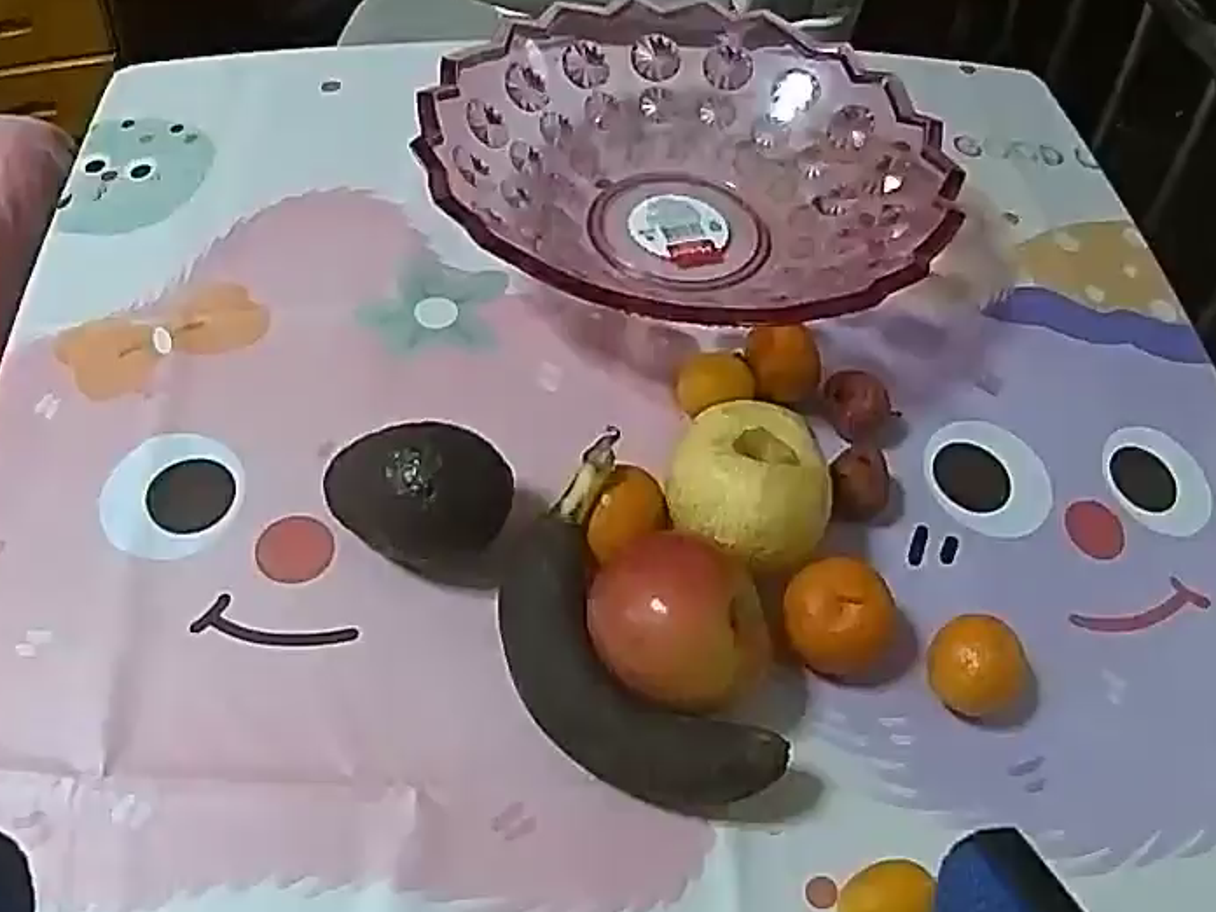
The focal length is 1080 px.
**Can I get the width of the red apple?
A) 7 cm
B) 13 cm
C) 48 cm
D) 25 cm**
A

**How wide must the gripper open to fit around the dark avocado seen at (423, 495)?
A) 7 cm
B) 5 cm**
A

**Which is closer: the pink bowl, the red apple?
A) the pink bowl
B) the red apple**
B

**If I'm looking through this camera, how far away is the dark avocado seen at (423, 495)?
A) 19 cm
B) 9 cm
C) 41 cm**
C

